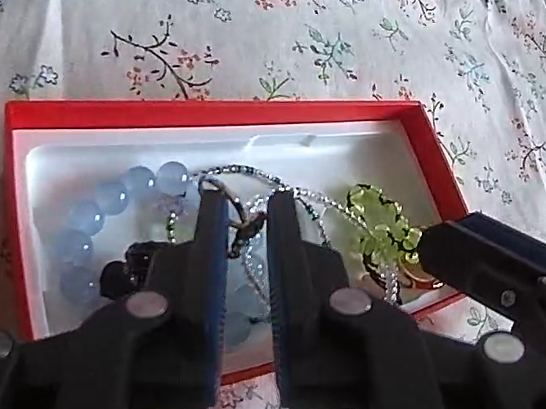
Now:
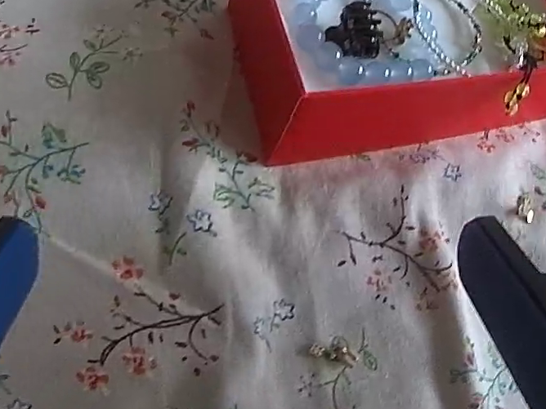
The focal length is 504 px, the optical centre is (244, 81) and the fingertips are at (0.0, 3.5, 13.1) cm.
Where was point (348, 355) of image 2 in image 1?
out of view
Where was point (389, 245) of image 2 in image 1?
out of view
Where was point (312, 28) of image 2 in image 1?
[84, 271]
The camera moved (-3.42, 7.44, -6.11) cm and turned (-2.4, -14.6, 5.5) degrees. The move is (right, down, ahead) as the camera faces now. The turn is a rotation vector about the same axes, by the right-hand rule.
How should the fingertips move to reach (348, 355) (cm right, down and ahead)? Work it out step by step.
Match in image 1: out of view, so can't triangulate
Depth by eye: about 16.8 cm
Right of the camera: about 4.0 cm
Down from the camera: about 10.5 cm
Offset = (right, down, depth) - fingertips = (4.0, 10.5, 16.8) - (0.0, 3.5, 13.1) = (4.0, 7.0, 3.7) cm
Would closing now pinch that exact spot? no
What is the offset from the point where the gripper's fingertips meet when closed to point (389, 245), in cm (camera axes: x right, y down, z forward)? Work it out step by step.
Match in image 1: out of view, so can't triangulate
Depth by eye: about 19.6 cm
Right of the camera: about 6.1 cm
Down from the camera: about 6.9 cm
Offset = (right, down, depth) - fingertips = (6.1, 6.9, 19.6) - (0.0, 3.5, 13.1) = (6.1, 3.4, 6.5) cm
Would closing now pinch that exact spot? no
